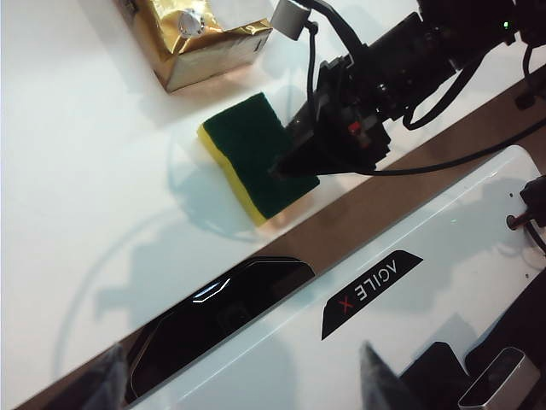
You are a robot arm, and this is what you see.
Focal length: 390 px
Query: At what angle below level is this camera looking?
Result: about 65 deg
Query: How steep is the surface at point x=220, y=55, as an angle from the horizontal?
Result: about 86 deg
